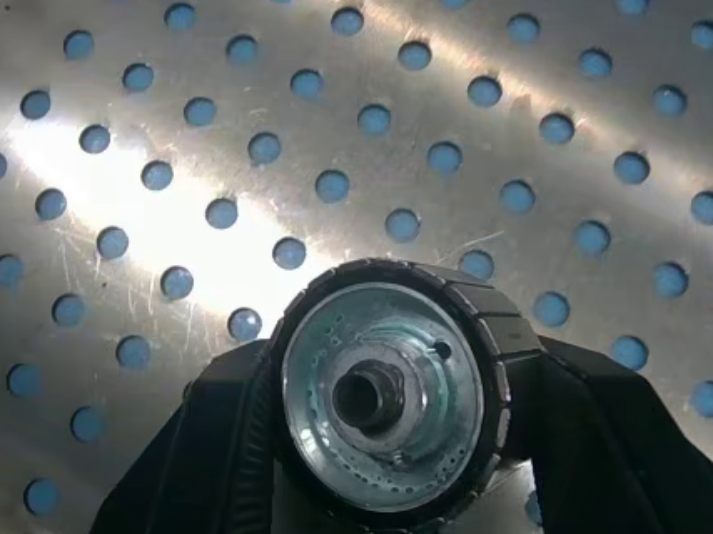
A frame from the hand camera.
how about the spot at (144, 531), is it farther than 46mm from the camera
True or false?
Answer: True.
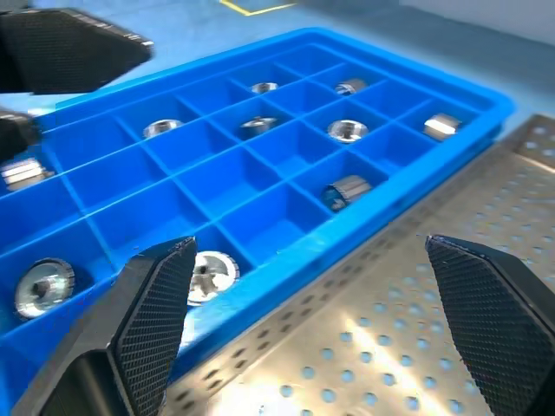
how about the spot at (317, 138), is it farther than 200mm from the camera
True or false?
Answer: True.
